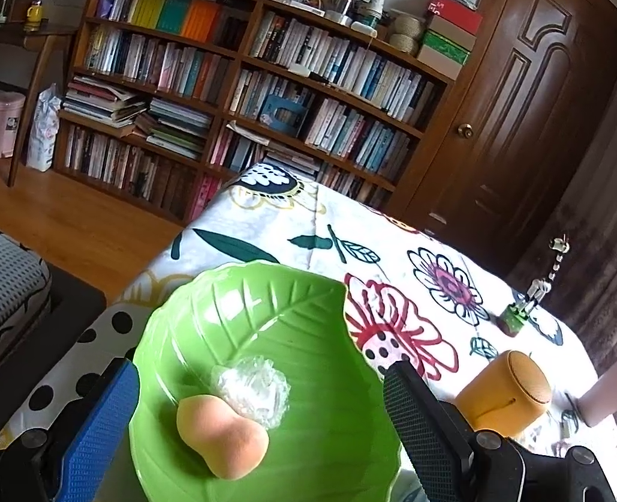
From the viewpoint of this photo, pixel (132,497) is 0.148 meters away.
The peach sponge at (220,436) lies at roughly 0.171 meters from the camera.
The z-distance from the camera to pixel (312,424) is 0.238 meters.
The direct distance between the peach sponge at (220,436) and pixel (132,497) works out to 0.062 meters.
